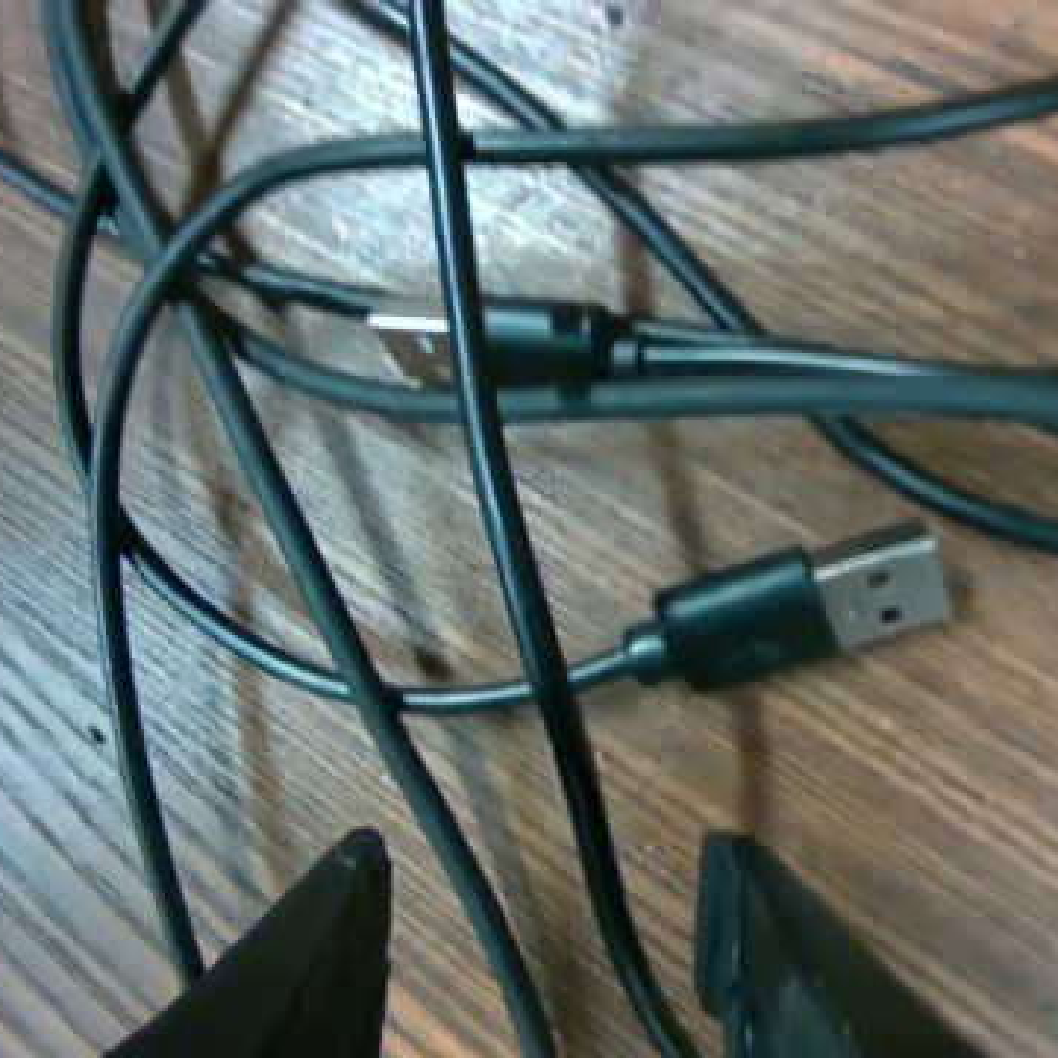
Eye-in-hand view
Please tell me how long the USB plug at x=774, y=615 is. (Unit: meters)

Maybe 0.034 meters.

